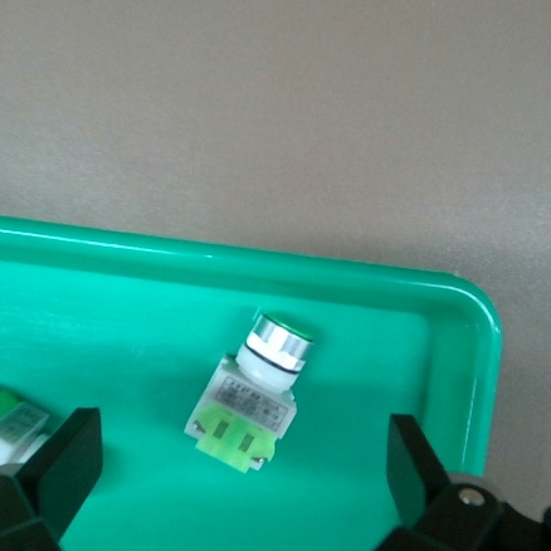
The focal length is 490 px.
Given the gripper's current pointing direction, how far ahead of the fingertips is the green tray at (118, 323)?
Answer:
6.7 cm.
Do I correct left or right to get aligned with the green tray at (118, 323)?
Answer:
Left.
Which one, up or down in the camera frame, makes the tool point straight at the green tray at (118, 323)?
Answer:
Up.
